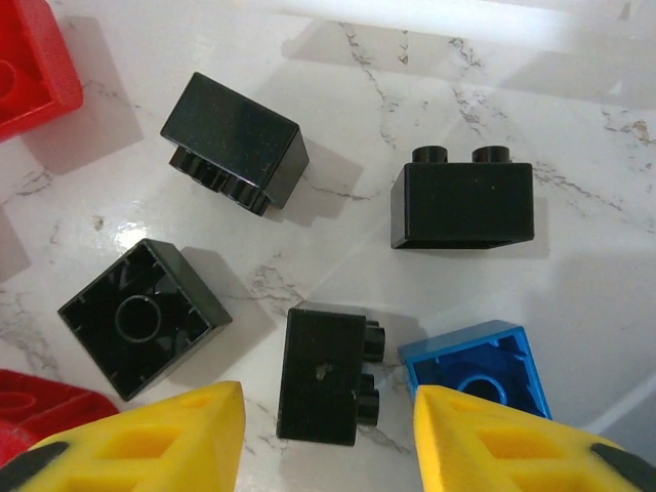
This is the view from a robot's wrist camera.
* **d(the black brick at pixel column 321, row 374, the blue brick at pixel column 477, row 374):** 0.042 m
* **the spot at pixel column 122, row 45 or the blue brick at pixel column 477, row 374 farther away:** the spot at pixel column 122, row 45
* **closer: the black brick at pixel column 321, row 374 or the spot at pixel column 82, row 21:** the black brick at pixel column 321, row 374
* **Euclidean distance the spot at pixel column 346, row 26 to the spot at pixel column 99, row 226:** 0.107 m
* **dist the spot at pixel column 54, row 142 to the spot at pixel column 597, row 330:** 0.189 m
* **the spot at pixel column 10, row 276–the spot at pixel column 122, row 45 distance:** 0.087 m
